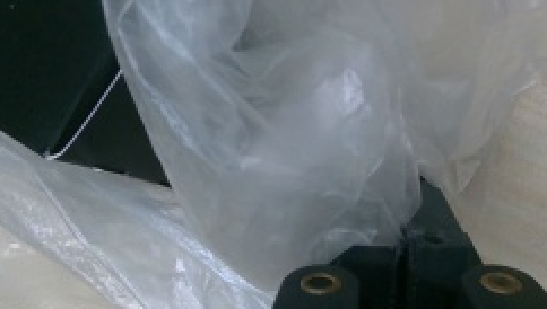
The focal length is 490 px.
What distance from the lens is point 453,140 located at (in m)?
0.104

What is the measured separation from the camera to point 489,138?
10.7 cm

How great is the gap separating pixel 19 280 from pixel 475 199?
15.1 centimetres

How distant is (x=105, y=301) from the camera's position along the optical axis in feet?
0.530

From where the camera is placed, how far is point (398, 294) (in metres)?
0.079

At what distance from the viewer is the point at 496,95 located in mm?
106

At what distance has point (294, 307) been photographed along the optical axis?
0.218 ft

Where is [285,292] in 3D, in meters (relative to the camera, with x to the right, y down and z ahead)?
(0.002, 0.020, 0.071)

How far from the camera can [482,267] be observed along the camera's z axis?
7.2cm

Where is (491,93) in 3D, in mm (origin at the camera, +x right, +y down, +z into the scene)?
(49, -14, 106)

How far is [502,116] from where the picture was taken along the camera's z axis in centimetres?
10.6
